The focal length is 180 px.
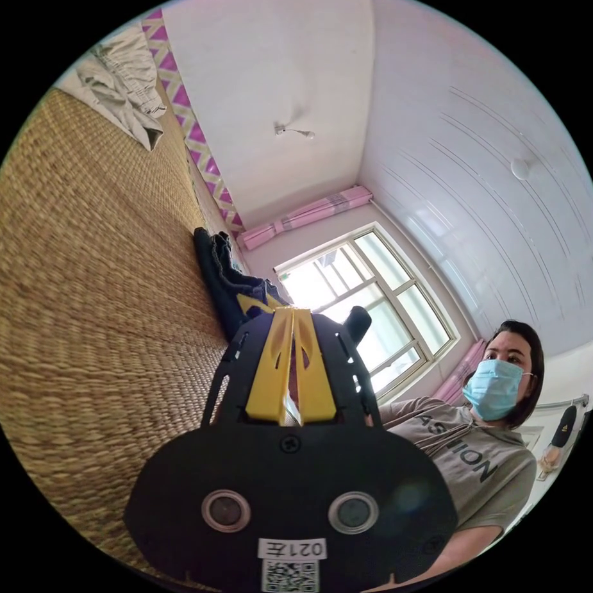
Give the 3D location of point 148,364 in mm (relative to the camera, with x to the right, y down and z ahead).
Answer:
(-141, 62, 129)

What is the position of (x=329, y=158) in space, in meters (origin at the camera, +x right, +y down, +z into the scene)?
(0.573, -2.383, 2.585)

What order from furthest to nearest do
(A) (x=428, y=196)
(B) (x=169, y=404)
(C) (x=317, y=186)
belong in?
1. (C) (x=317, y=186)
2. (A) (x=428, y=196)
3. (B) (x=169, y=404)

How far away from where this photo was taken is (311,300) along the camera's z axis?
117.01 inches

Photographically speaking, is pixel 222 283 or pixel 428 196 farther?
pixel 428 196

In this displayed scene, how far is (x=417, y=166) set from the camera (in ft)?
6.309

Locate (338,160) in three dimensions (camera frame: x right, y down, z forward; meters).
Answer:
(0.758, -2.451, 2.691)

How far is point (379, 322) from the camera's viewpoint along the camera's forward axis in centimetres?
281.9

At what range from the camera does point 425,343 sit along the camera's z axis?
2506mm

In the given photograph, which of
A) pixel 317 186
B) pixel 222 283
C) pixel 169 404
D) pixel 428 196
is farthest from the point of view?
pixel 317 186

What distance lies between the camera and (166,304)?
211 millimetres

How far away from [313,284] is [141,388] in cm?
299.6

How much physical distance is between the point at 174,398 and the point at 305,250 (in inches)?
120.06

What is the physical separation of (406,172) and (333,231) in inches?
64.92

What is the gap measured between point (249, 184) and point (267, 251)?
113.7 cm

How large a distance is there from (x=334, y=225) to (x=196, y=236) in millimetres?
3132

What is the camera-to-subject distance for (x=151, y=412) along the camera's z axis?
0.100m

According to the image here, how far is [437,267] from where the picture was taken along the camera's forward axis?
260.5 centimetres

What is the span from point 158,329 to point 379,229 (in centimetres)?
374.6

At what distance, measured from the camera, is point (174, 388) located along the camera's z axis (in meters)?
0.146

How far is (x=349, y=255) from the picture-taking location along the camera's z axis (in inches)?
127.56

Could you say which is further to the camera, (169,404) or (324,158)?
(324,158)

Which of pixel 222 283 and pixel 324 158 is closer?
pixel 222 283
